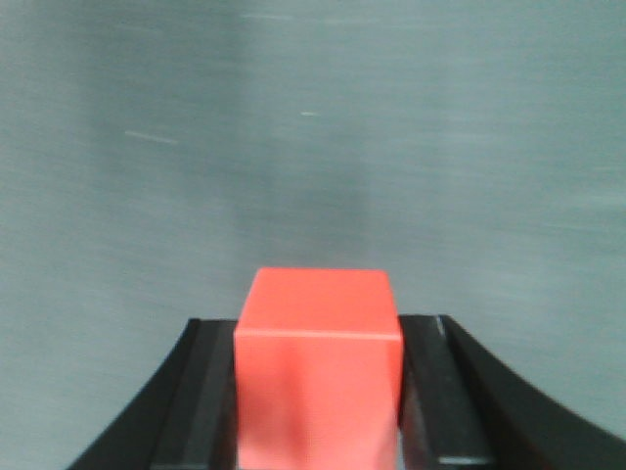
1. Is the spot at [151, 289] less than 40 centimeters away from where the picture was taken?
Yes
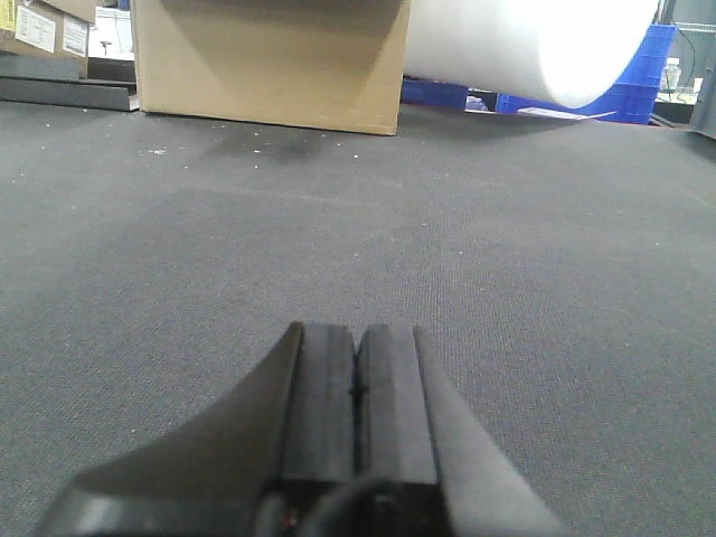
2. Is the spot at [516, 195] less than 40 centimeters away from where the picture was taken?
No
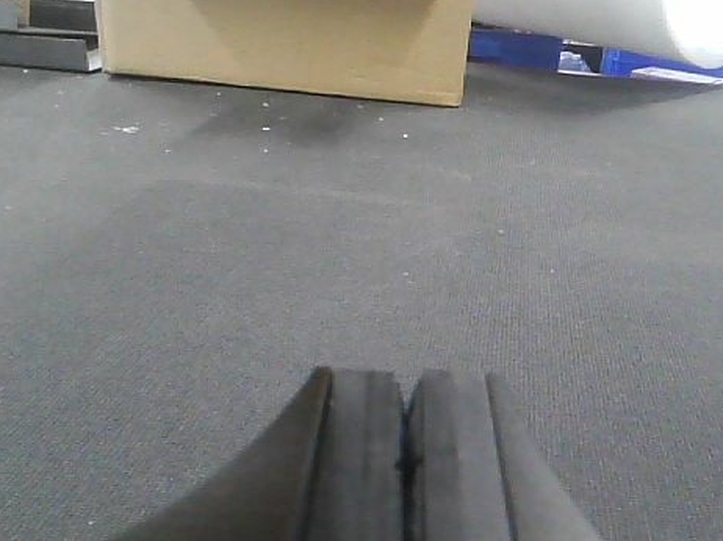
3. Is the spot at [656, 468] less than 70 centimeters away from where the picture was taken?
Yes
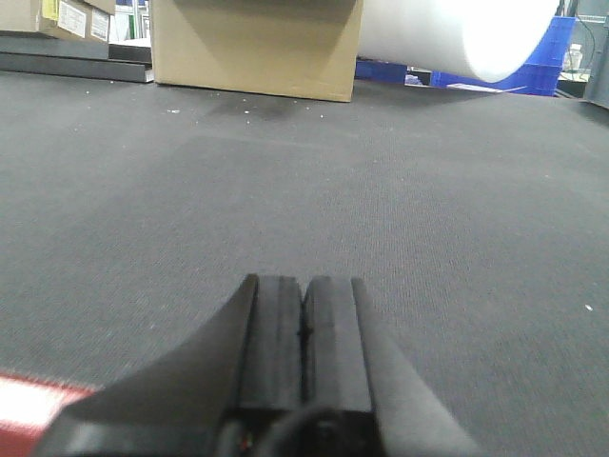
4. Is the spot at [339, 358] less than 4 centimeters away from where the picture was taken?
No
